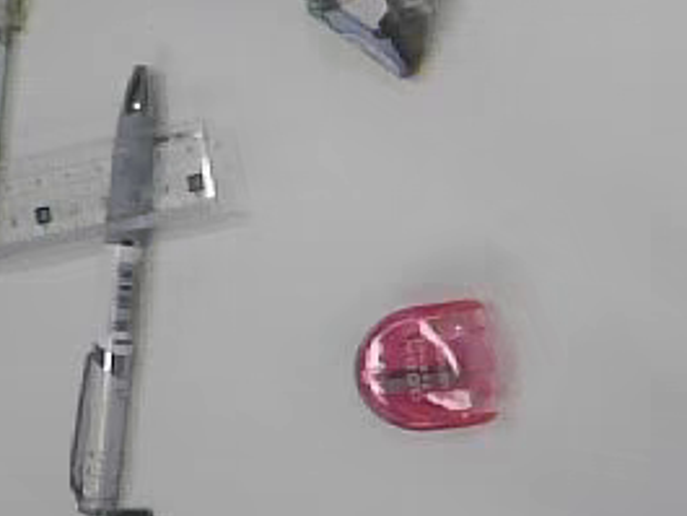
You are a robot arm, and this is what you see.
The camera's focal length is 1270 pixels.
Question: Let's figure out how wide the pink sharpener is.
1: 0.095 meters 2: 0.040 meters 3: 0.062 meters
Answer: 2

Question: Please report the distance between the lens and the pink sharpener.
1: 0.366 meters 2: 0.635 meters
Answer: 1

